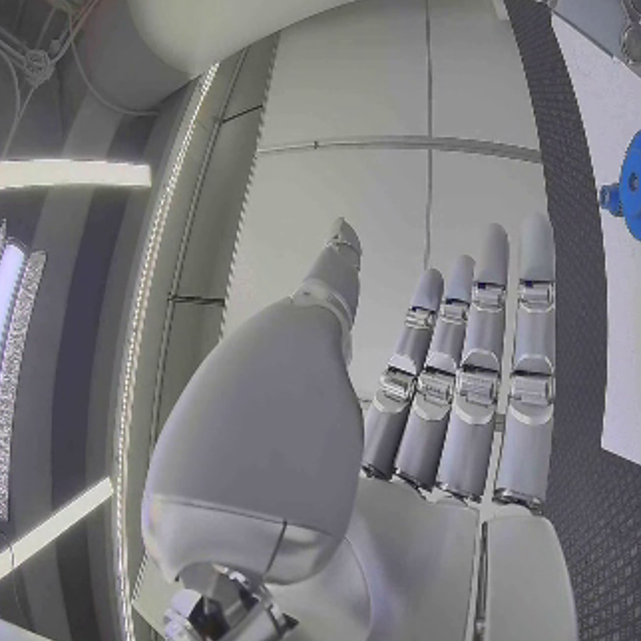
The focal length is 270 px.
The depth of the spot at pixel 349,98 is 40.1 inches.
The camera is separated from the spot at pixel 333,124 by 41.1 inches.
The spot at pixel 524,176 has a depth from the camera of 29.4 inches.
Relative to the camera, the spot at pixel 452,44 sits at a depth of 32.9 inches.
